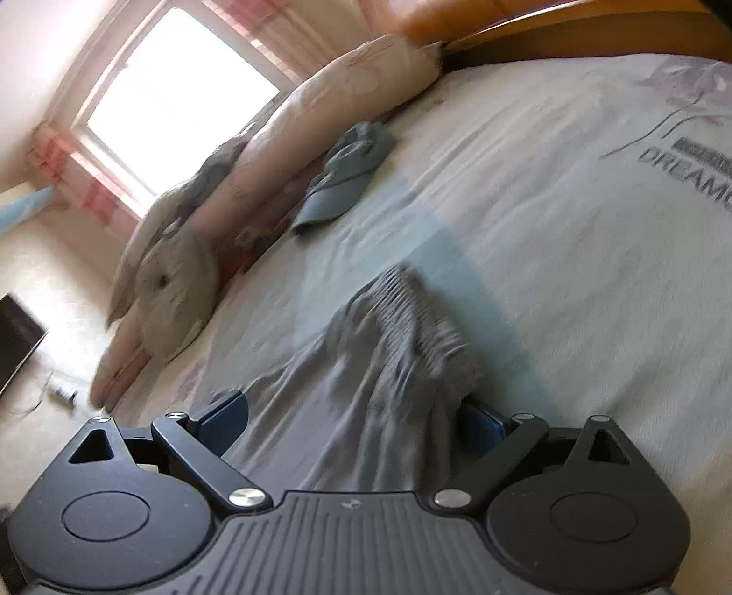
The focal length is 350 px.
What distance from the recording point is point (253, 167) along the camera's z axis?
2.569 ft

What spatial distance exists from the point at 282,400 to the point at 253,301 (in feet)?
1.035

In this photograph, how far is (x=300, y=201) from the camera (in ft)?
2.659

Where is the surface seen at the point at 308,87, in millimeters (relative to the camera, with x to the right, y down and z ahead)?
(-143, -551, 783)

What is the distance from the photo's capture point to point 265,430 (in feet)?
0.793

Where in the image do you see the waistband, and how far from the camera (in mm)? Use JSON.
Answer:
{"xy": [423, 314], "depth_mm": 155}

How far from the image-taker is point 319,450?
0.172 m

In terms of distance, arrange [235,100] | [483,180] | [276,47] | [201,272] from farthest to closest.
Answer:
[235,100] > [276,47] > [201,272] > [483,180]

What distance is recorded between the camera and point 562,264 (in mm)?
153

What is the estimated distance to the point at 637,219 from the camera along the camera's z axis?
12.9 centimetres

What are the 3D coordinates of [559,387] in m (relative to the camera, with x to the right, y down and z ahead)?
(0.075, 0.034, 0.116)

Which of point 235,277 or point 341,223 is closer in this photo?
point 341,223

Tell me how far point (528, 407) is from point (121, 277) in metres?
1.316

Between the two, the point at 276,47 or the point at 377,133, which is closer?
the point at 377,133

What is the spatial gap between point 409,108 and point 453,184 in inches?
20.39

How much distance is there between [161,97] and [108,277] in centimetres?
153.5

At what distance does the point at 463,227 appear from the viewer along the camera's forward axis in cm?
24.3

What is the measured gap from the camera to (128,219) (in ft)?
7.381
